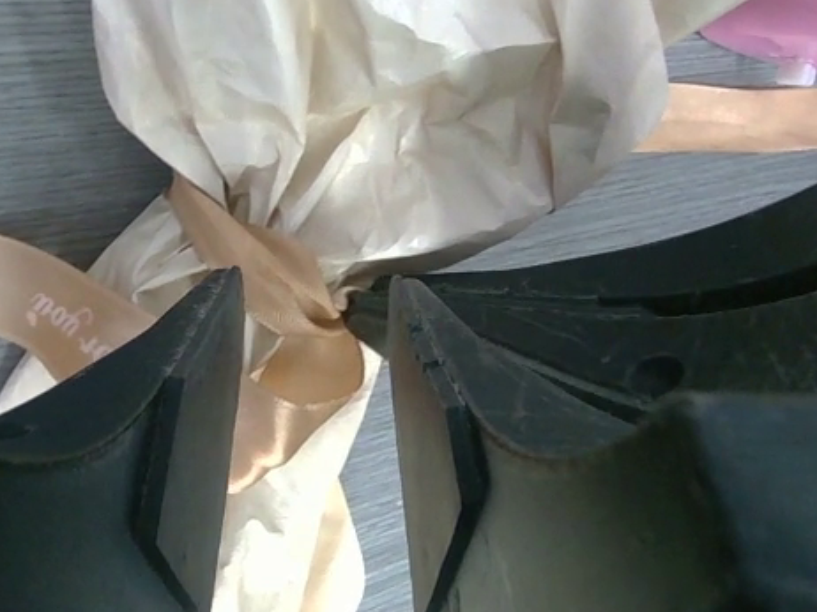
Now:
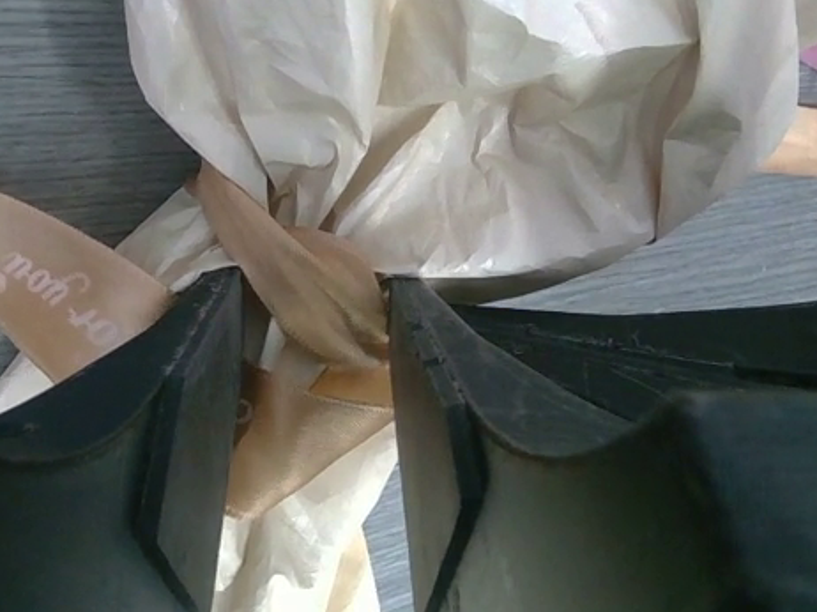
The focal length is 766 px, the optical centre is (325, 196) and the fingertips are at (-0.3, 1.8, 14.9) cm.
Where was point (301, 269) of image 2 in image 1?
[258, 259]
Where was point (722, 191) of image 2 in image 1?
[609, 165]
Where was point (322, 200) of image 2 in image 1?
[270, 196]
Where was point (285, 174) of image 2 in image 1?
[238, 174]
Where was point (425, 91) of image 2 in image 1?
[346, 96]
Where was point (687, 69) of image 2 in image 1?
[557, 64]
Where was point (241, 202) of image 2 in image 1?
[204, 204]
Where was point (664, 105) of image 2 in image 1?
[547, 96]
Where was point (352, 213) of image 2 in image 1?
[299, 208]
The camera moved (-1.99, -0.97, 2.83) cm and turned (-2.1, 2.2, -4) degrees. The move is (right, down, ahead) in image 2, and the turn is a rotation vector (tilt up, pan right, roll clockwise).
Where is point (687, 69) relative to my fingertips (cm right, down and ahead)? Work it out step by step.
Same point in image 1: (557, 64)
Lens distortion: small
With the camera's turn undone = (557, 64) rotated by (2.1, -2.2, 4) degrees = (536, 52)
Shift in x = 536 - 687 = -151 px
Pixels from centre = 536 - 325 = 211 px
Depth = (focal length * move right - pixels from centre * move ahead) / shift = (766 * (-1.99) - 211 * 2.83) / (-151) = (-1524.34 - 597.13) / (-151) = -2121.47 / (-151) = 14.0 cm
Right of the camera = (x - centre x) * depth / focal length = (687 - 325) * 14.0 / 766 = 6.6 cm
Down from the camera = (y - centre y) * depth / focal length = (69 - 196) * 14.0 / 766 = -2.3 cm
Offset = (right, down, depth) - fingertips = (6.6, -2.3, 14.0) - (-0.3, 1.8, 14.9) = (6.9, -4.1, -0.9) cm
Between the fingers? no
